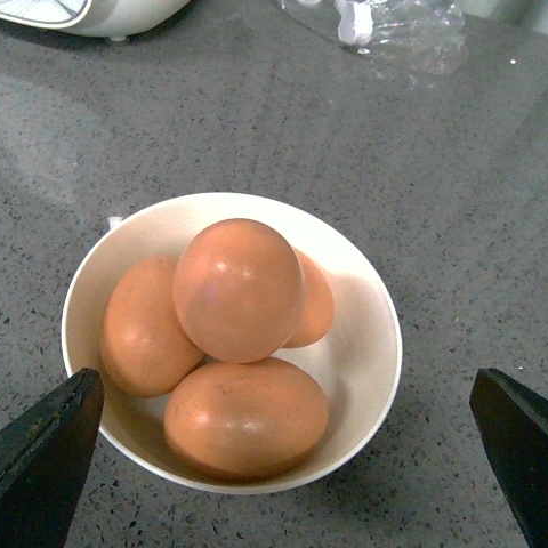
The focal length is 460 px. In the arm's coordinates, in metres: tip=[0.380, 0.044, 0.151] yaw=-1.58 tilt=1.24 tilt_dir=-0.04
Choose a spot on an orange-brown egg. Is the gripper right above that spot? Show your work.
Orange-brown egg: at (239, 284)
Spot straight below the gripper: (250, 453)
Gap right in the picture ≈ -0.008 m
Gap up in the picture ≈ 0.033 m
Picture right, in the arm's axes = (cos(yaw), sin(yaw)) = (cos(-1.58), sin(-1.58)) = (-0.009, -1.000)
Picture up, in the arm's axes = (-sin(yaw), cos(yaw)) = (1.000, -0.009)
Move = gap right × picture right + gap up × picture up = -0.008 × (-0.009, -1.000) + 0.033 × (1.000, -0.009) = (0.033, 0.008) m
Target = tip + move = (0.380, 0.044) + (0.033, 0.008) = (0.413, 0.052) m
Length of the move = √(0.033² + 0.008²) = 0.034 m
Lined up (within 0.02 m)? 0.034 ≥ 0.02, so no
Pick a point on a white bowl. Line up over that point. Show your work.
White bowl: at (353, 362)
Spot straight below the gripper: (250, 453)
Gap right in the picture ≈ 0.043 m
Gap up in the picture ≈ 0.043 m
Picture right, in the arm's axes = (cos(yaw), sin(yaw)) = (cos(-1.58), sin(-1.58)) = (-0.009, -1.000)
Picture up, in the arm's axes = (-sin(yaw), cos(yaw)) = (1.000, -0.009)
Move = gap right × picture right + gap up × picture up = 0.043 × (-0.009, -1.000) + 0.043 × (1.000, -0.009) = (0.043, -0.043) m
Target = tip + move = (0.380, 0.044) + (0.043, -0.043) = (0.423, 0.001) m
Length of the move = √(0.043² + (-0.043)²) = 0.061 m
Lined up before the move (within 0.02 m)? 0.061 ≥ 0.02, so no
